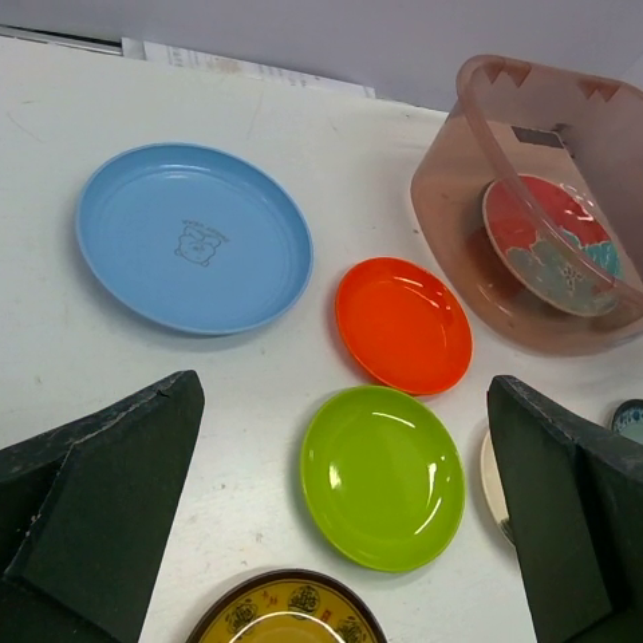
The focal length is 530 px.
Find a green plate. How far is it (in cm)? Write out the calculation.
Pixel: (381, 469)
Edges: (318, 413), (447, 543)
Span in the image = sqrt((447 - 318)**2 + (543 - 413)**2) = 183 px
Actual span ~ 14.9 cm
Distance from the camera = focal length * actual span / span in the image = 530 * 14.9 / 183 = 43.2 cm
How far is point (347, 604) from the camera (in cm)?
37.4
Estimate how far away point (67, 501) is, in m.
0.084
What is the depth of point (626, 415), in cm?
60.2
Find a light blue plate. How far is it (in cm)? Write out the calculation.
Pixel: (190, 235)
Edges: (82, 197), (307, 281)
Span in the image = sqrt((307 - 82)**2 + (281 - 197)**2) = 240 px
Actual span ~ 19.6 cm
Distance from the camera = focal length * actual span / span in the image = 530 * 19.6 / 240 = 43.3 cm
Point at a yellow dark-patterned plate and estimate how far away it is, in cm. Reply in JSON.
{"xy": [286, 606], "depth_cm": 36.1}
